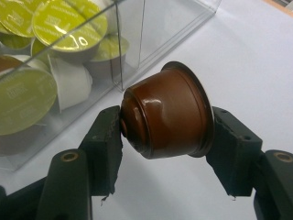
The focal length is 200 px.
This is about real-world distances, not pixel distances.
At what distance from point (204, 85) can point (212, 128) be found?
0.517ft

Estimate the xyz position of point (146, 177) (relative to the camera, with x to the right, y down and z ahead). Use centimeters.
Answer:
(0.0, 6.2, 18.4)

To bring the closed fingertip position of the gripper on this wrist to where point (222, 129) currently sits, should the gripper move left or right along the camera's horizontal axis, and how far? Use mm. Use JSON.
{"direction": "right", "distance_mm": 23}

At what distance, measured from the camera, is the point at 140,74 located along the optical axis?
0.760 ft

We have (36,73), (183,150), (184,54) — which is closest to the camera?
(183,150)

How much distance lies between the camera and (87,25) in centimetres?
12.4

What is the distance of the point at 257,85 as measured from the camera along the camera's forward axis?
239 millimetres

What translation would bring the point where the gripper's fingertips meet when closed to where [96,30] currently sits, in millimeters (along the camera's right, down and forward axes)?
(-42, -60, 21)

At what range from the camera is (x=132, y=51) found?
0.195m

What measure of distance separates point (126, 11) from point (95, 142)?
0.371ft

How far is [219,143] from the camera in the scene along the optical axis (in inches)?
3.25

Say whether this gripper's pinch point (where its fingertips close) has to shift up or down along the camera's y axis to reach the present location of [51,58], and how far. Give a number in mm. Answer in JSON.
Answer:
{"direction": "up", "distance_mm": 38}

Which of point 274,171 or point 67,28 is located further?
point 67,28

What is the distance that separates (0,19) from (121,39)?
0.103 metres

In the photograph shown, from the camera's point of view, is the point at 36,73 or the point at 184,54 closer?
the point at 36,73

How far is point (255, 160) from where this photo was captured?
7.1 centimetres

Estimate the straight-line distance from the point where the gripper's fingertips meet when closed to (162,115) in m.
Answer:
0.030

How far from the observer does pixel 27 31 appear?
0.170 m

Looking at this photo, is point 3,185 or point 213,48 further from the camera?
point 213,48

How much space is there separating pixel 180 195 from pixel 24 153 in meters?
0.143

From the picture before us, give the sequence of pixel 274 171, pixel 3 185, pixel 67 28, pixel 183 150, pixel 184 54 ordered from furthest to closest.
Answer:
1. pixel 184 54
2. pixel 3 185
3. pixel 67 28
4. pixel 183 150
5. pixel 274 171

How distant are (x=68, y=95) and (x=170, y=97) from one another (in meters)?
0.108

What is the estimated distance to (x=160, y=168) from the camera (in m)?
0.188

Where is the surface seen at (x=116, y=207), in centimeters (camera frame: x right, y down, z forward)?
(-2.6, 8.4, 17.1)

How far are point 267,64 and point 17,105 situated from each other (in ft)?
0.901

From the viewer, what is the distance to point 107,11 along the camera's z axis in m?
0.127

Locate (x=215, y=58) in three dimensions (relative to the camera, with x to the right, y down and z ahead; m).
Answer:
(0.088, -0.066, 0.252)
